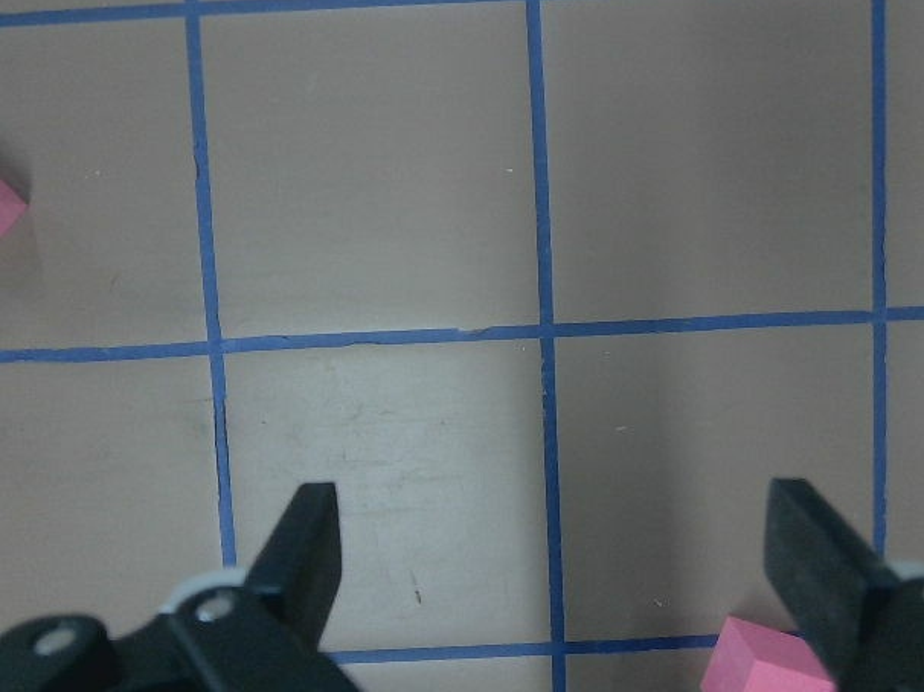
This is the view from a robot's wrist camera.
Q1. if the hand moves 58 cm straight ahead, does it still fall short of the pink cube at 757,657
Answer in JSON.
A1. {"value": false}

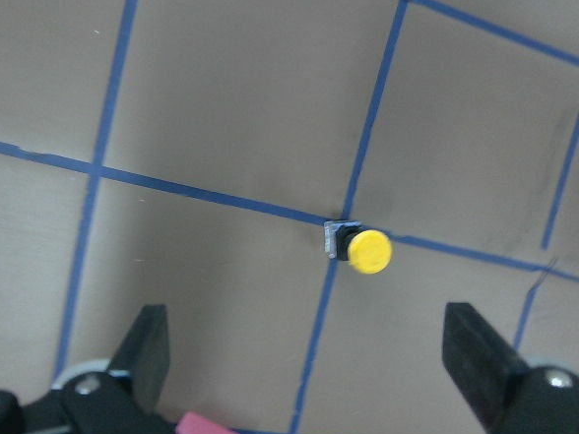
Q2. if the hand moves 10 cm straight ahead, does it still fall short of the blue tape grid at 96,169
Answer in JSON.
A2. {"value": true}

